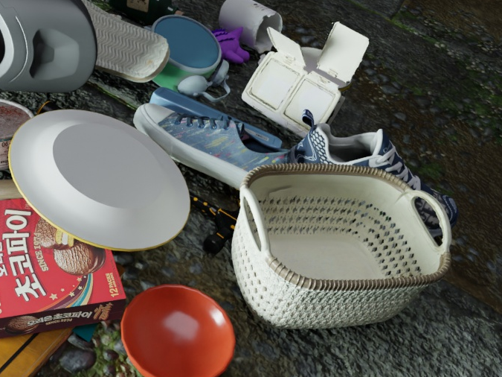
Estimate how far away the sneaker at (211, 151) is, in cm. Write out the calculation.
Opposite edges: (144, 103), (275, 164)
Real size parallel to the image plane ≈ 19.8 cm
Size in pixels = √((275 − 144)² + (164 − 103)²) = 145 px
Focal length ≈ 680 px
Depth = focal length × real size ÷ size in pixels = 680 × 19.8 ÷ 145 = 92.9 cm
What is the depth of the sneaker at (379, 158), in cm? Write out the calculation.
Opposite edges: (302, 120), (456, 206)
Real size parallel to the image plane ≈ 24.5 cm
Size in pixels = √((456 − 302)² + (206 − 120)²) = 176 px
Depth = focal length × real size ÷ size in pixels = 680 × 24.5 ÷ 176 = 94.7 cm
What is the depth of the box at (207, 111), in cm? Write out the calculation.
Opposite edges: (152, 93), (282, 143)
Real size parallel to the image plane ≈ 20.9 cm
Size in pixels = √((282 − 152)² + (143 − 93)²) = 139 px
Depth = focal length × real size ÷ size in pixels = 680 × 20.9 ÷ 139 = 102.2 cm
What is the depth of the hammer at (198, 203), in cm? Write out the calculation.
Opposite edges: (48, 100), (227, 246)
Real size parallel to the image plane ≈ 30.7 cm
Size in pixels = √((227 − 48)² + (246 − 100)²) = 231 px
Depth = focal length × real size ÷ size in pixels = 680 × 30.7 ÷ 231 = 90.4 cm
